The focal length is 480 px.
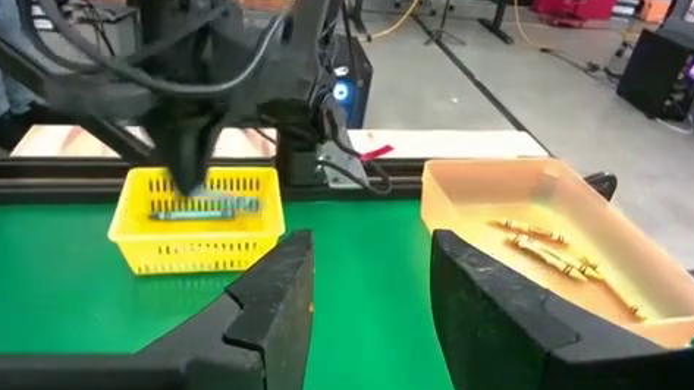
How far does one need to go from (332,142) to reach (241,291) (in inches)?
20.72

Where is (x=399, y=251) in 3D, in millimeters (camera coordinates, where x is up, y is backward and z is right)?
(-60, -521, 57)

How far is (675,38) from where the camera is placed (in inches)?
118.31

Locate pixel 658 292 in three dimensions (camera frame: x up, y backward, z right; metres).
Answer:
(-0.094, -0.467, 0.300)

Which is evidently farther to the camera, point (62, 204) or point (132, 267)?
point (62, 204)

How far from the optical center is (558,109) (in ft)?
10.23

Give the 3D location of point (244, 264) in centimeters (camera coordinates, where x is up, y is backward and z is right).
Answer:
(-6.7, -46.1, -9.9)

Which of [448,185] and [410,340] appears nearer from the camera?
[410,340]

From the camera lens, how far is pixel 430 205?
537mm

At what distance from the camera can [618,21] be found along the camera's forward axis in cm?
482.6

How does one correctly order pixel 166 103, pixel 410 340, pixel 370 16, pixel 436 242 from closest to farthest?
pixel 436 242 → pixel 166 103 → pixel 410 340 → pixel 370 16

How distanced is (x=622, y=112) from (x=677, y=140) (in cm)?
40.9

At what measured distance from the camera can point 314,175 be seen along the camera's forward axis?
56.9 centimetres

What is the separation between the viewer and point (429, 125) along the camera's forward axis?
2663mm

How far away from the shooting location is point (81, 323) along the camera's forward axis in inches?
15.63

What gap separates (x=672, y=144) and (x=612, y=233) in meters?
2.88

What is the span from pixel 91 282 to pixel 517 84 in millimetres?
3466

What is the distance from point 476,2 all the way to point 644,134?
7.806 feet

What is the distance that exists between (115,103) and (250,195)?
27.9 cm

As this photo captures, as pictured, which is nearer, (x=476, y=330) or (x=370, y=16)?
(x=476, y=330)

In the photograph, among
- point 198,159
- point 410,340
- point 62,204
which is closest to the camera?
point 198,159

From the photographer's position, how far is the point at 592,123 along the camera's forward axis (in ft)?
9.80

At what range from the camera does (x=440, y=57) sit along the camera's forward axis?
145.73 inches
